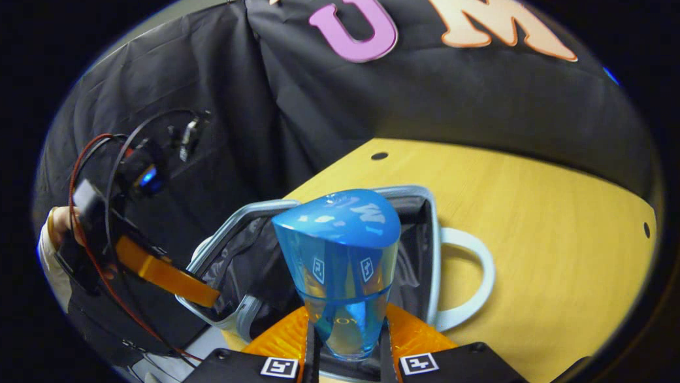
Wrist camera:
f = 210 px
Input: what is distance of the open suitcase @ (x=432, y=259) to the camera
[centimetres] Roughly is fine. Answer in a sentence.
Output: Looking through the camera, the open suitcase @ (x=432, y=259) is about 21 centimetres away.
Input: what's the real distance the open suitcase @ (x=432, y=259) to point (x=428, y=310)
[centimetres] Roughly is fine. Answer in a sentence.
Output: The direct distance between the open suitcase @ (x=432, y=259) and point (x=428, y=310) works out to 7 centimetres.
Input: Tell me the distance from the viewpoint to the blue bottle @ (x=339, y=265). [centimetres] Roughly is fine. Answer in a sentence.
Output: In camera coordinates, the blue bottle @ (x=339, y=265) has a depth of 7 centimetres.
